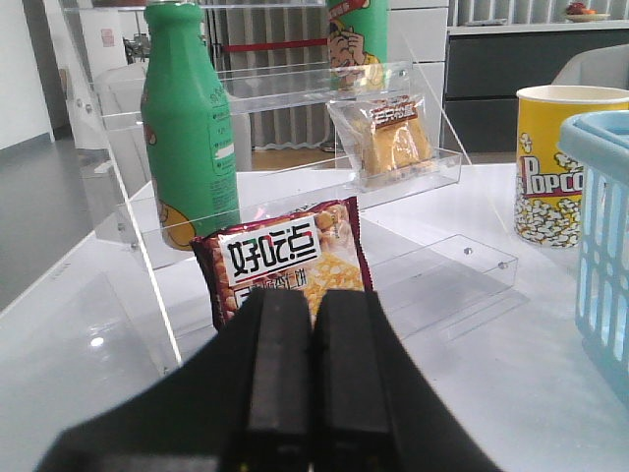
The distance from the camera to the bread at column 388, row 138 is 47.9 cm.
The maroon-edged snack bag at column 285, row 262 lies at a distance from the popcorn cup at column 555, row 162 of about 35.0 cm.
From the lens, the popcorn cup at column 555, row 162 is about 53.9 cm away.
The green bottle at column 187, row 128 lies at roughly 34.9 cm from the camera.
Compared with the surface at column 180, row 408, the maroon-edged snack bag at column 285, row 262 is farther from the lens by 29.7 cm.
The extra depth of the surface at column 466, row 409 over the surface at column 148, row 390 is 28.0 cm.
Comparing how far the surface at column 471, row 425 and the surface at column 509, row 276 are from the camera, the farther is the surface at column 509, row 276.
In this image, the surface at column 452, row 350 is behind the surface at column 157, row 127 by roughly 6.3 cm.
